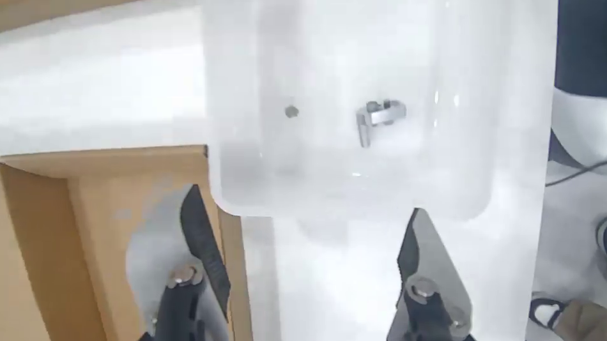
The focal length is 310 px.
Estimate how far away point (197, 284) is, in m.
0.091
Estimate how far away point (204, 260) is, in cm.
10.6
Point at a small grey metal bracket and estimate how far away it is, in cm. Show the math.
Position in the image: (376, 113)
Opposite edges: (358, 132), (397, 101)
Size in pixels = √((397 − 358)² + (132 − 101)²) = 50 px
Actual size ≈ 4.4 cm
Distance = focal length × actual size / size in pixels = 310 × 4.4 / 50 = 27.3 cm
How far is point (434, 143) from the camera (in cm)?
28.6
